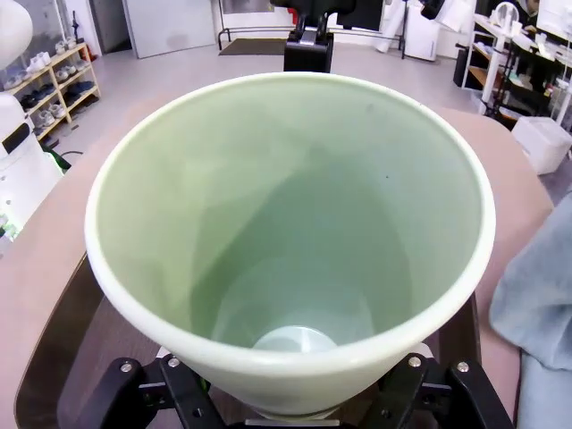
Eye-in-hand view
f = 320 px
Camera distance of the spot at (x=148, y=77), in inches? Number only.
114.2
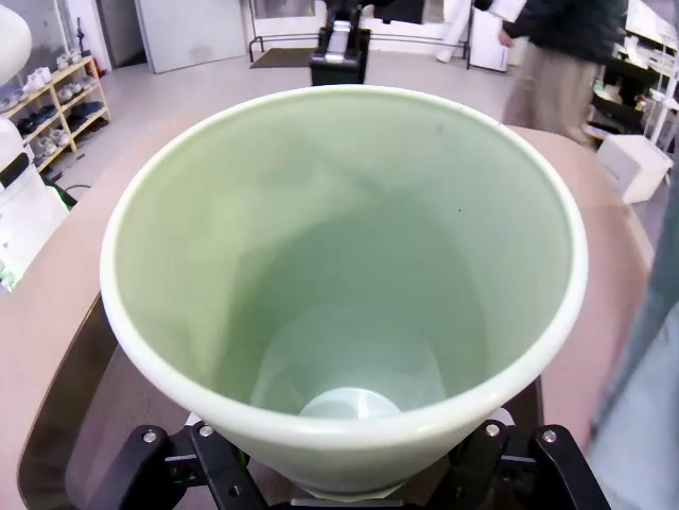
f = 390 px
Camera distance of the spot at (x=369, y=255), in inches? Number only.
5.5
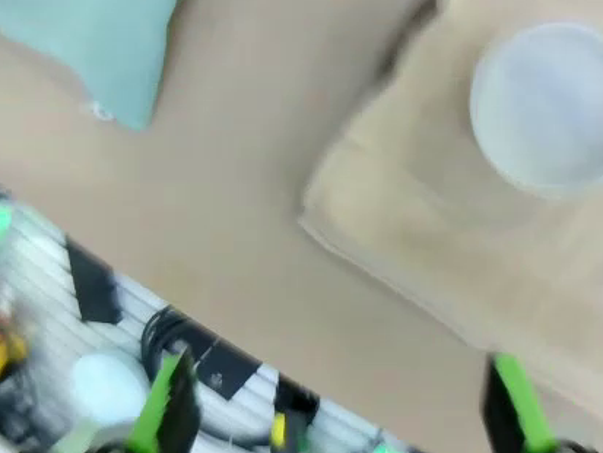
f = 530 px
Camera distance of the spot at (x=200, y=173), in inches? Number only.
16.8
